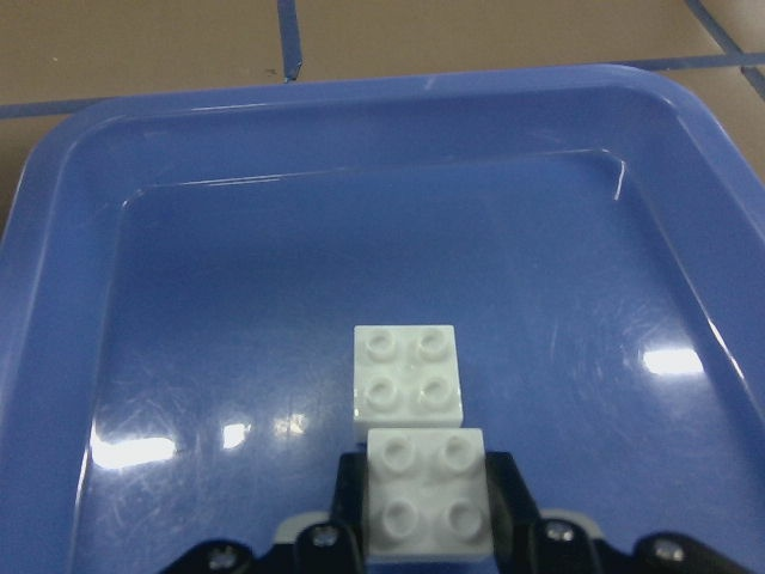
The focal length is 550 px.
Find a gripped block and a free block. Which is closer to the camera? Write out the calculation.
Gripped block: at (427, 495), depth: about 14.2 cm
Free block: at (407, 374), depth: about 16.7 cm
Comparison: 14.2 < 16.7
Closer to the camera: gripped block
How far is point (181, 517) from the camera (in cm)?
16.1
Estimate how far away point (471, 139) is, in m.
0.242
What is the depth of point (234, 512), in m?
0.162
